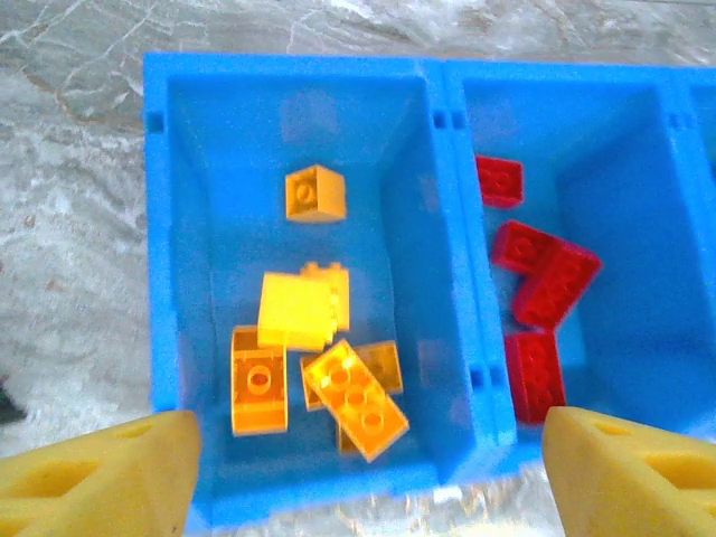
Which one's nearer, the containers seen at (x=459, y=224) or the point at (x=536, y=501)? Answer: That would be the containers seen at (x=459, y=224).
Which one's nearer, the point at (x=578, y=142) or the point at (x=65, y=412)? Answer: That would be the point at (x=65, y=412).
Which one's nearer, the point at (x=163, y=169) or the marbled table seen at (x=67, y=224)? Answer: That would be the point at (x=163, y=169).
